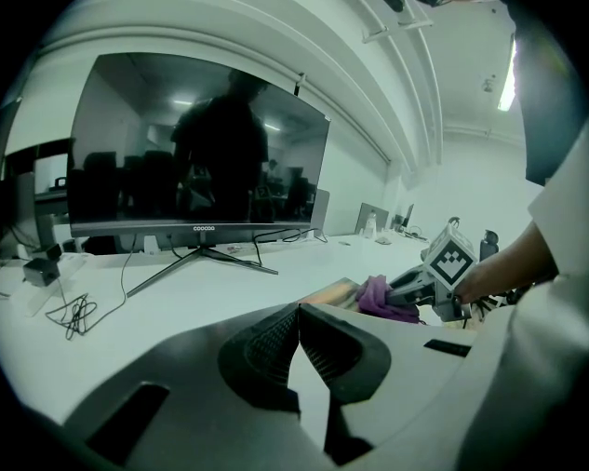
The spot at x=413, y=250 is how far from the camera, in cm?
82.4 cm
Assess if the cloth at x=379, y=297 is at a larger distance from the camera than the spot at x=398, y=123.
No
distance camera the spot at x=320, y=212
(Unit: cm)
67.7 cm
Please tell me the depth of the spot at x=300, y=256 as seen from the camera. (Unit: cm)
48.4 cm
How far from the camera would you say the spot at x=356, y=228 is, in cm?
99.4 cm
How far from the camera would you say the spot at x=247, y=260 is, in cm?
39.1 cm
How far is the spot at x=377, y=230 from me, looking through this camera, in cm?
129.0 cm
